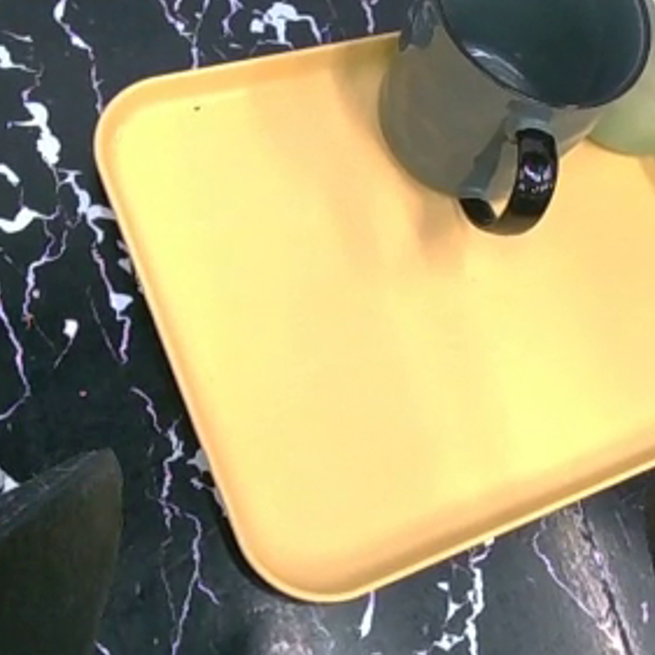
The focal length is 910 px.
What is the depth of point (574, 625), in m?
0.361
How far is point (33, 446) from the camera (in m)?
0.323
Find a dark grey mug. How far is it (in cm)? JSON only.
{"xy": [527, 31], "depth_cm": 38.9}
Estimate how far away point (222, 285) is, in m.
0.359
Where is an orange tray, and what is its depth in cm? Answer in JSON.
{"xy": [409, 381], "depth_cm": 37.0}
